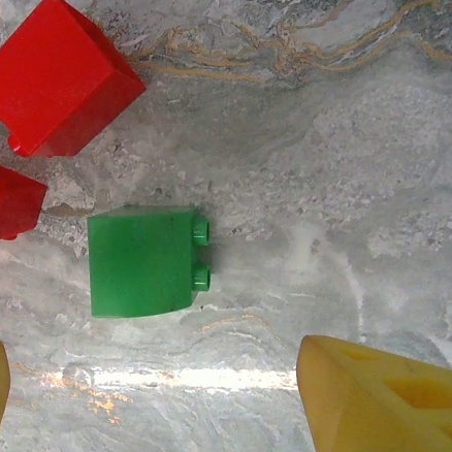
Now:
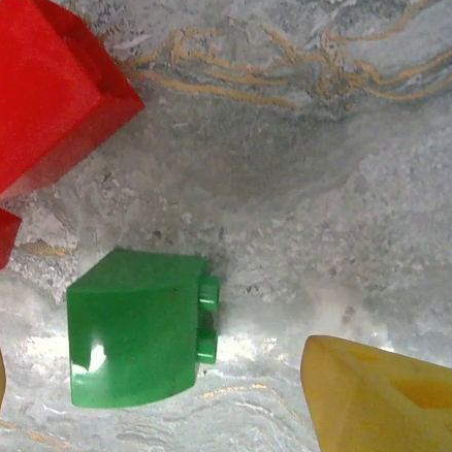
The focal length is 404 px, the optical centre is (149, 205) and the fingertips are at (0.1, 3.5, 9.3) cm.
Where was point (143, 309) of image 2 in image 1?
[147, 236]
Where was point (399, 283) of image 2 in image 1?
[353, 215]
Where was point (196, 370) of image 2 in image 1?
[193, 295]
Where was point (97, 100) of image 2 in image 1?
[111, 72]
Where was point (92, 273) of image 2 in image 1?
[106, 215]
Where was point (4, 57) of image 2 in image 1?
[41, 45]
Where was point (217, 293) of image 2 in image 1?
[207, 230]
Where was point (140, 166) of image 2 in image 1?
[144, 136]
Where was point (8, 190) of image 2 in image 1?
[43, 146]
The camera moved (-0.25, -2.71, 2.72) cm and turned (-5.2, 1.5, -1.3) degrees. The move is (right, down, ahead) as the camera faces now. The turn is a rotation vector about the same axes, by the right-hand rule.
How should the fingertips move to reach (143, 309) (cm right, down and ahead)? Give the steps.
In image 1: (147, 236)
Lens distortion: small
Without the rotation = (147, 236) rotated by (5.2, -1.5, 1.3) degrees = (136, 199)
Parallax in y = 199 - 309 = -110 px
Pixels from centre = 199 - 205 = -6 px
Depth = (focal length × move down - pixels from centre × move ahead) / parallax = (404 × (-2.71) - (-6) × 2.72) / (-110) = (-1094.84 - (-16.32)) / (-110) = -1078.52 / (-110) = 9.8 cm
Right of the camera = (x - centre x) × depth / focal length = (143 - 149) × 9.8 / 404 = -0.1 cm
Down from the camera = (y - centre y) × depth / focal length = (309 - 205) × 9.8 / 404 = 2.5 cm
Offset = (right, down, depth) - fingertips = (-0.1, 2.5, 9.8) - (0.1, 3.5, 9.3) = (-0.2, -1.0, 0.5) cm
Would closing now pinch that exact spot? maybe
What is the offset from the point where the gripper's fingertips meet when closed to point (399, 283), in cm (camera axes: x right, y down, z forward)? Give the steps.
In image 1: (353, 215)
Lens distortion: small
Without the rotation = (353, 215) rotated by (5.2, -1.5, 1.3) degrees = (340, 183)
Parallax in y = 183 - 283 = -100 px
Pixels from centre = 183 - 205 = -22 px
Depth = (focal length × move down - pixels from centre × move ahead) / parallax = (404 × (-2.71) - (-22) × 2.72) / (-100) = (-1094.84 - (-59.84)) / (-100) = -1035 / (-100) = 10.3 cm
Right of the camera = (x - centre x) × depth / focal length = (399 - 149) × 10.3 / 404 = 6.4 cm
Down from the camera = (y - centre y) × depth / focal length = (283 - 205) × 10.3 / 404 = 2.0 cm
Offset = (right, down, depth) - fingertips = (6.4, 2.0, 10.3) - (0.1, 3.5, 9.3) = (6.3, -1.5, 1.0) cm
Would closing now pinch that exact spot? no
